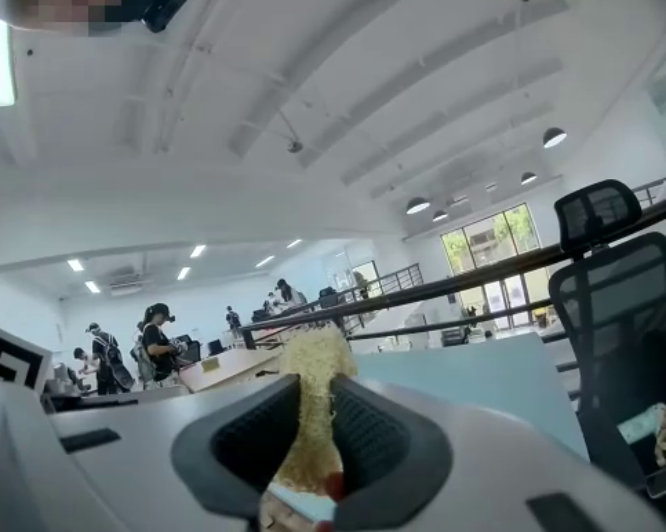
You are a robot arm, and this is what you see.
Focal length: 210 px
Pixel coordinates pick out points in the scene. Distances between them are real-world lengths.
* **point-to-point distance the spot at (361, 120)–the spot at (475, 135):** 10.4 ft
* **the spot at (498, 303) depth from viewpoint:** 17.8 ft
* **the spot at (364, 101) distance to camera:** 9.4 ft
